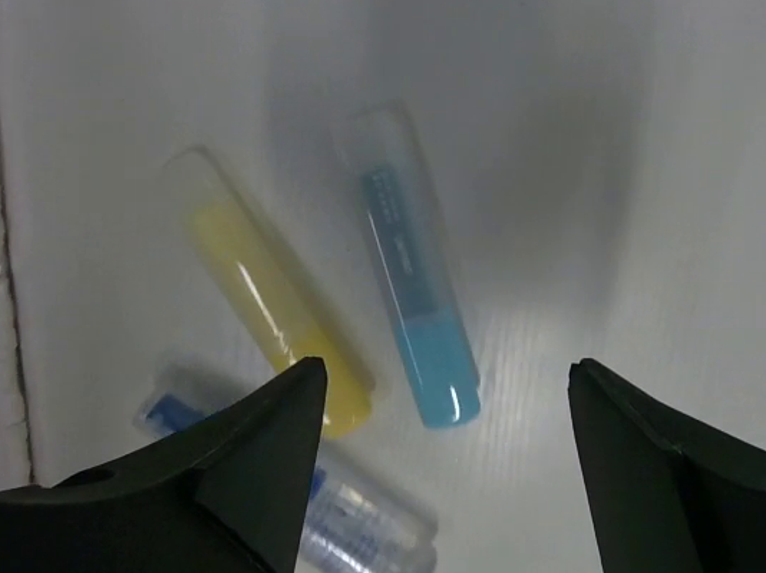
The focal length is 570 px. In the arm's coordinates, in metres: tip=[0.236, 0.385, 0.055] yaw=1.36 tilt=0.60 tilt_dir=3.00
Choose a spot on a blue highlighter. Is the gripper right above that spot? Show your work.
Blue highlighter: pixel (380, 149)
Spot straight below the gripper: (457, 299)
Offset right in the picture ≈ -0.027 m
Offset up in the picture ≈ 0.057 m
Picture right, in the arm's axes = (cos(yaw), sin(yaw)) = (cos(1.36), sin(1.36)) = (0.209, 0.978)
Picture up, in the arm's axes = (-sin(yaw), cos(yaw)) = (-0.978, 0.209)
Move = offset right · picture right + offset up · picture up = -0.027 · (0.209, 0.978) + 0.057 · (-0.978, 0.209) = (-0.061, -0.014) m
Target = tip + move = (0.236, 0.385) + (-0.061, -0.014) = (0.175, 0.371) m
Distance to move = √((-0.061)² + (-0.014)²) = 0.063 m
Lined up (within 0.02 m)? 0.063 ≥ 0.02, so no
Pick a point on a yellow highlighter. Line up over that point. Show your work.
Yellow highlighter: pixel (276, 307)
Spot straight below the gripper: (457, 299)
Offset right in the picture ≈ -0.069 m
Offset up in the picture ≈ -0.002 m
Picture right, in the arm's axes = (cos(yaw), sin(yaw)) = (cos(1.36), sin(1.36)) = (0.209, 0.978)
Picture up, in the arm's axes = (-sin(yaw), cos(yaw)) = (-0.978, 0.209)
Move = offset right · picture right + offset up · picture up = -0.069 · (0.209, 0.978) + (-0.002) · (-0.978, 0.209) = (-0.012, -0.068) m
Target = tip + move = (0.236, 0.385) + (-0.012, -0.068) = (0.224, 0.317) m
Distance to move = √((-0.012)² + (-0.068)²) = 0.069 m
Lined up before moving (within 0.02 m)? 0.069 ≥ 0.02, so no
